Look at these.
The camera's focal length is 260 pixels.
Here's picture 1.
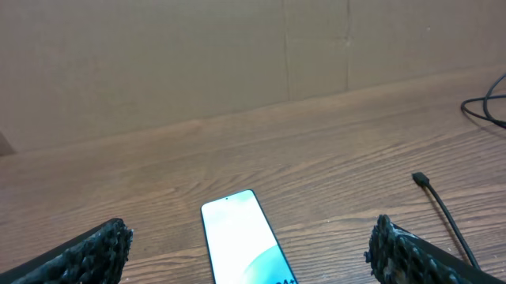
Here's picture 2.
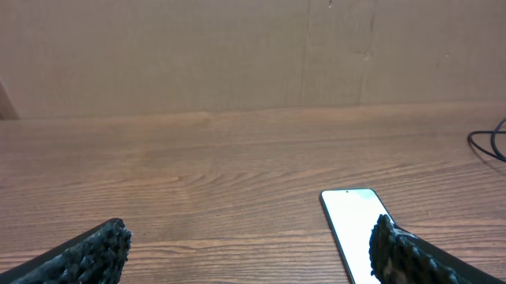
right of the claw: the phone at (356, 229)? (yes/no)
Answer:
Yes
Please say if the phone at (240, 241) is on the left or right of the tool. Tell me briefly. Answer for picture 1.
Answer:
I'm going with left.
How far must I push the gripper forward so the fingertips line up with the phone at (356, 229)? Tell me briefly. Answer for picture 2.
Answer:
Approx. 153 millimetres.
